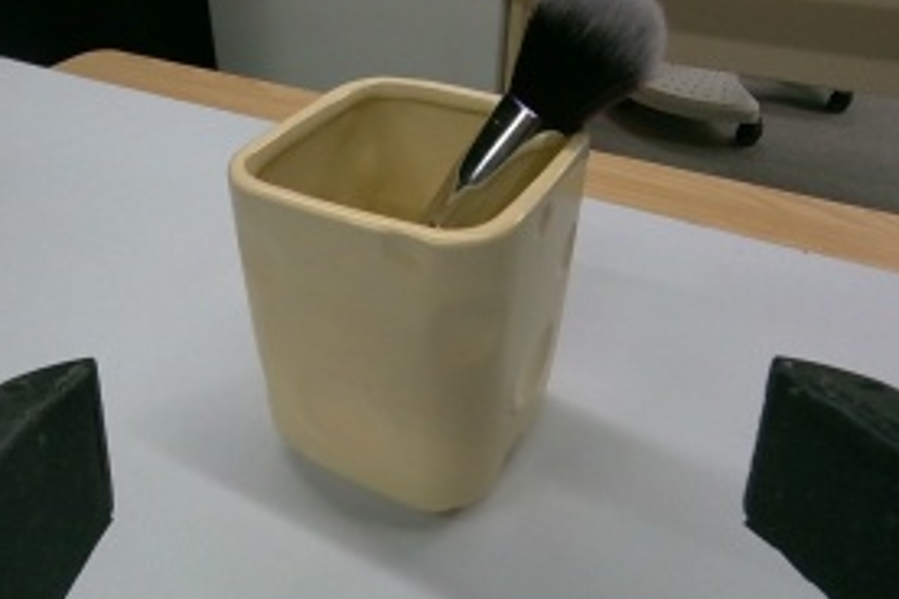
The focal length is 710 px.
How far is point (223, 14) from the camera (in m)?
1.668
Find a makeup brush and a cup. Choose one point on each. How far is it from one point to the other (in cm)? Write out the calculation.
Makeup brush: at (591, 53), depth ≈ 16.9 cm
Cup: at (405, 307), depth ≈ 16.9 cm
Offset in the image plane ≈ 7.5 cm
Depth offset = 16.9 - 16.9 = 0.0 cm
Total distance = √(offset in the image plane² + depth offset²) = √(7.5² + 0.0²) = 7.5 cm
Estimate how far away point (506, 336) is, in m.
0.181
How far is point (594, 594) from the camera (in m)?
0.208
